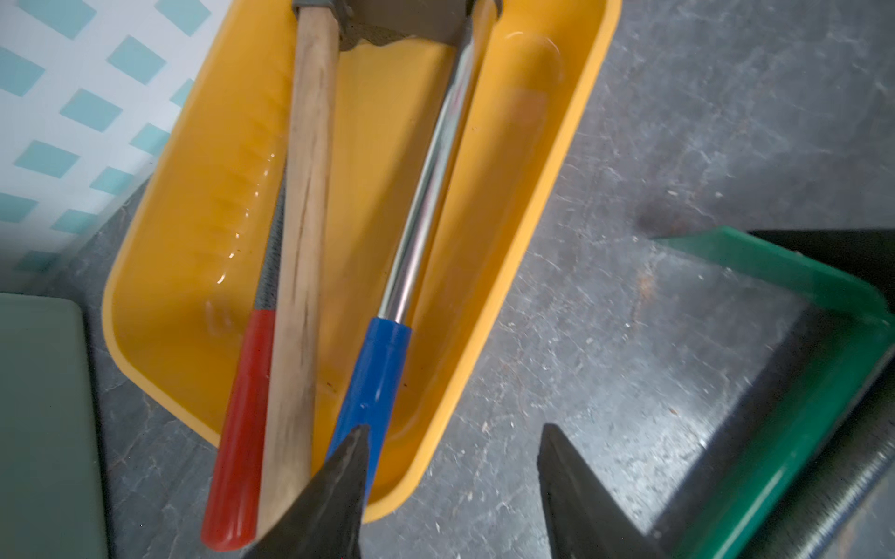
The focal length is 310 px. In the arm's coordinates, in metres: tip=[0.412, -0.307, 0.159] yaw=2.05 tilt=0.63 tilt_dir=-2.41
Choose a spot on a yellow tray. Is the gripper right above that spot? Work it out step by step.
Yellow tray: pixel (542, 192)
Going straight down, the gripper lands at: (483, 372)
Offset right in the picture ≈ 0.038 m
Offset up in the picture ≈ 0.100 m
Picture right, in the arm's axes = (cos(yaw), sin(yaw)) = (cos(2.05), sin(2.05)) = (-0.461, 0.887)
Picture up, in the arm's axes = (-sin(yaw), cos(yaw)) = (-0.887, -0.461)
Move = offset right × picture right + offset up × picture up = 0.038 × (-0.461, 0.887) + 0.100 × (-0.887, -0.461) = (-0.106, -0.012) m
Target = tip + move = (0.412, -0.307) + (-0.106, -0.012) = (0.306, -0.319) m
Distance to move = √((-0.106)² + (-0.012)²) = 0.107 m
Lined up (within 0.02 m)? 0.107 ≥ 0.02, so no
